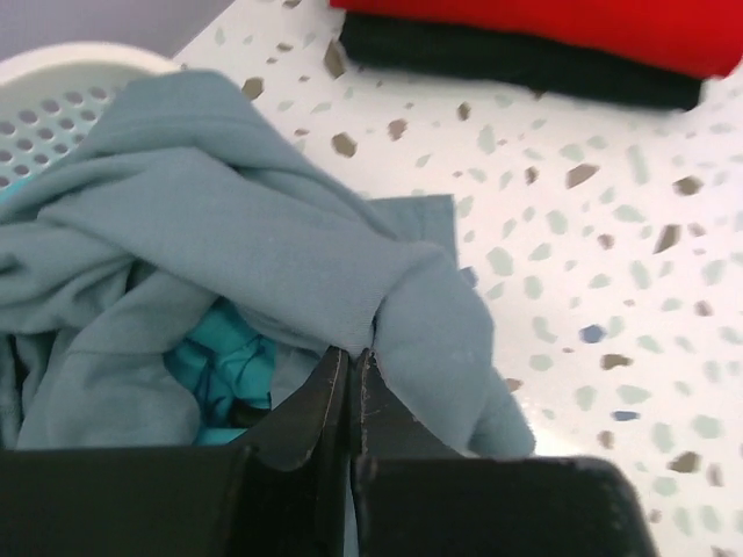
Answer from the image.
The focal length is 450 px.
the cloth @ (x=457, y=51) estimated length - 24.5 cm
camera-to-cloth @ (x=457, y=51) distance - 29.3 cm
